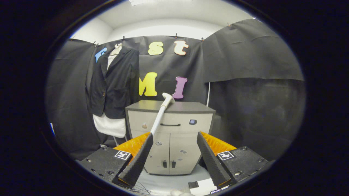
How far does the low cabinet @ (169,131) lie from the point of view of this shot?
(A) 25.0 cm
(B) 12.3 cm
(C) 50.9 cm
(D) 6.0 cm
C
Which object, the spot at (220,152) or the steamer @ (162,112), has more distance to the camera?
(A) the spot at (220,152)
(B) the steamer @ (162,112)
B
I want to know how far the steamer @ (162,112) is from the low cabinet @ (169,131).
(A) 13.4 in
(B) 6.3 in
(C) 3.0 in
B
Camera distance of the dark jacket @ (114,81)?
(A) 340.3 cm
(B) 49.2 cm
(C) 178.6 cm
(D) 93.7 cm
B
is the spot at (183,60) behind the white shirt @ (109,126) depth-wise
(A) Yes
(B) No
A
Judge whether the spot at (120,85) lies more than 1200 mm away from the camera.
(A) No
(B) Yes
A
